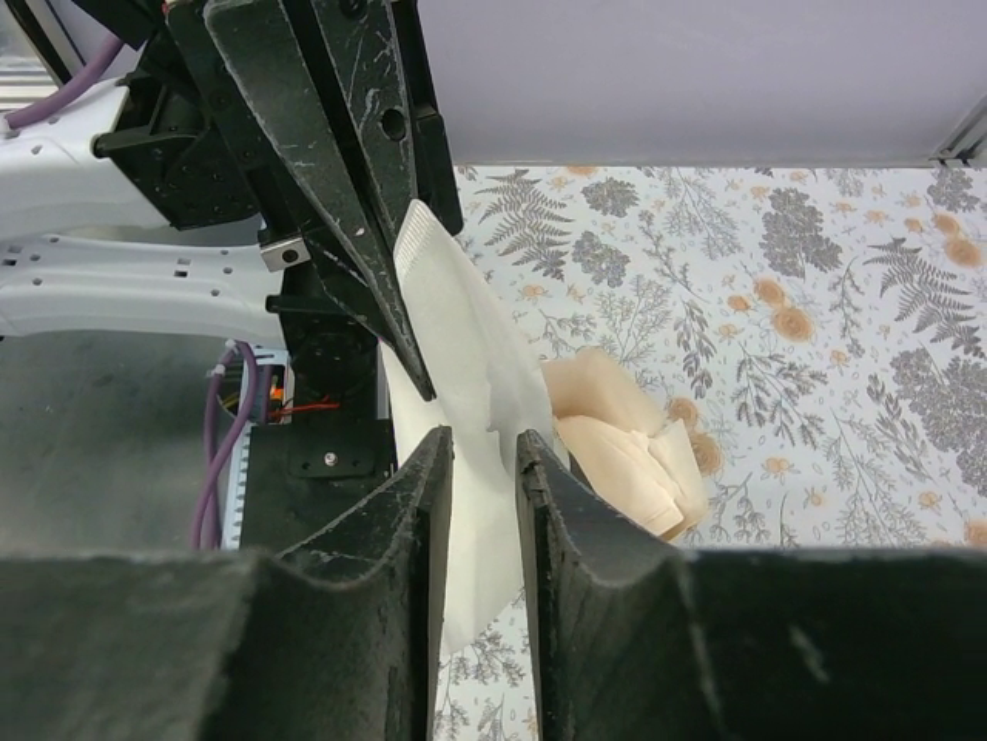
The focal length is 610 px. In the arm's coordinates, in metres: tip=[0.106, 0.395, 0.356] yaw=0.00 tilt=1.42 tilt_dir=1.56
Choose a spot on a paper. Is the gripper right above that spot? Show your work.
Paper: pixel (491, 394)
Spot straight below the gripper: (455, 633)
Error right in the picture ≈ 0.003 m
Error up in the picture ≈ 0.020 m
Picture right, in the arm's axes = (cos(yaw), sin(yaw)) = (cos(0.00), sin(0.00)) = (1.000, 0.000)
Picture up, in the arm's axes = (-sin(yaw), cos(yaw)) = (0.000, 1.000)
Move = error right · picture right + error up · picture up = 0.003 · (1.000, 0.000) + 0.020 · (0.000, 1.000) = (0.003, 0.020) m
New position = tip + move = (0.106, 0.395) + (0.003, 0.020) = (0.109, 0.415) m
Distance to move = √(0.003² + 0.020²) = 0.02022 m
Lined up (within 0.02 m)? 0.02022 ≥ 0.02, so no
